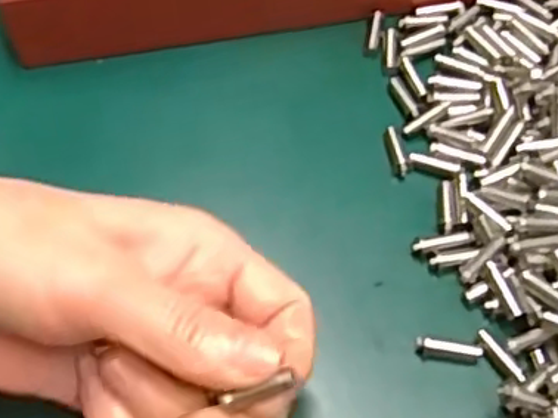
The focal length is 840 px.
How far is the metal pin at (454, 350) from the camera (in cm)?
27.6
